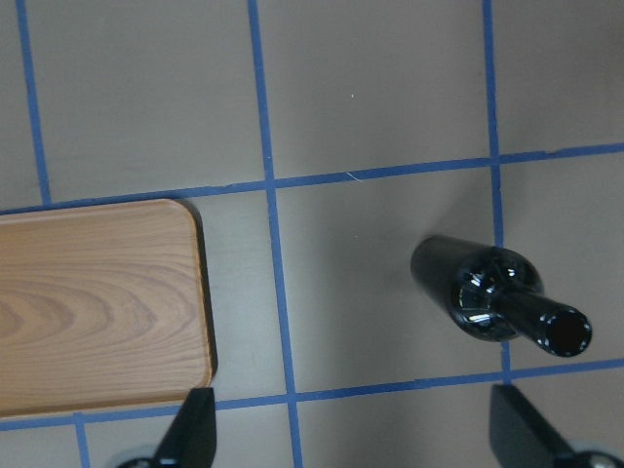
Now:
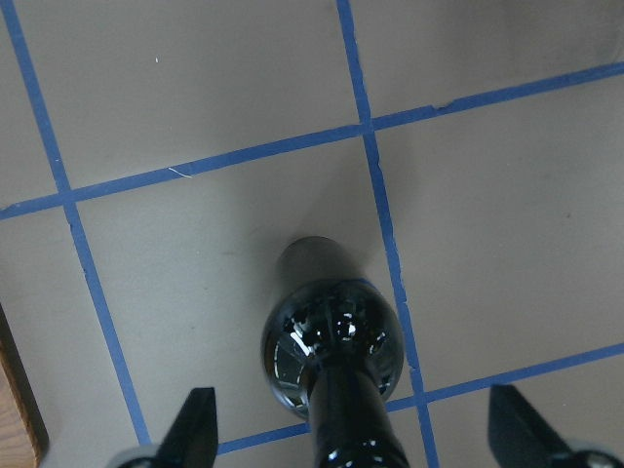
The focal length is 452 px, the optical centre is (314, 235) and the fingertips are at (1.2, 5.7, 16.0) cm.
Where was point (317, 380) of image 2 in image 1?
[502, 302]
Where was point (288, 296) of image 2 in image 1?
[460, 261]
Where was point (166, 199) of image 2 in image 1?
[340, 194]
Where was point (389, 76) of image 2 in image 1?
[516, 126]
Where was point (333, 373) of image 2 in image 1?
[515, 295]
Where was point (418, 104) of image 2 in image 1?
[534, 149]
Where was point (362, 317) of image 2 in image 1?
[519, 272]
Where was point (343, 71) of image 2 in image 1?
[483, 119]
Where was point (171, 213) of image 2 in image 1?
[341, 205]
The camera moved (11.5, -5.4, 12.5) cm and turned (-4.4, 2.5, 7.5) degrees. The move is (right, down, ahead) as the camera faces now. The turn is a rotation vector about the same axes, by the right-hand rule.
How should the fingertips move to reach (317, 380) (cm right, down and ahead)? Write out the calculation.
Match in image 1: (502, 302)
Lens distortion: small
Without the rotation = (502, 302) rotated by (4.4, -2.5, -7.5) degrees = (483, 243)
Disparity in x = 483 − 317 = 166 px
Pixels from centre = 483 − 314 = 169 px
Depth = (focal length × move right − pixels from centre × move ahead) / disparity = (452 × 11.5 − 169 × 12.5) / 166 = (5198 − 2112.5) / 166 = 3085.5 / 166 = 18.6 cm
Right of the camera = (x − centre x) × depth / focal length = (317 − 314) × 18.6 / 452 = 0.1 cm
Down from the camera = (y − centre y) × depth / focal length = (380 − 235) × 18.6 / 452 = 6.0 cm
From the fingertips = (right, down, depth) − fingertips = (0.1, 6.0, 18.6) − (1.2, 5.7, 16.0) = (-1.1, 0.3, 2.6) cm
Is that point where the fingertips would close? no
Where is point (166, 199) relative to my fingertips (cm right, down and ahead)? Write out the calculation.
Match in image 1: (340, 194)
Lens distortion: small
Without the rotation = (340, 194) rotated by (4.4, -2.5, -7.5) degrees = (313, 157)
Disparity in x = 313 − 166 = 147 px
Pixels from centre = 313 − 314 = -1 px
Depth = (focal length × move right − pixels from centre × move ahead) / disparity = (452 × 11.5 − (-1) × 12.5) / 147 = (5198 − (-12.5)) / 147 = 5210.5 / 147 = 35.4 cm
Right of the camera = (x − centre x) × depth / focal length = (166 − 314) × 35.4 / 452 = -11.6 cm
Down from the camera = (y − centre y) × depth / focal length = (199 − 235) × 35.4 / 452 = -2.8 cm
From the fingertips = (right, down, depth) − fingertips = (-11.6, -2.8, 35.4) − (1.2, 5.7, 16.0) = (-12.8, -8.5, 19.4) cm
Is that point where the fingertips would close? no
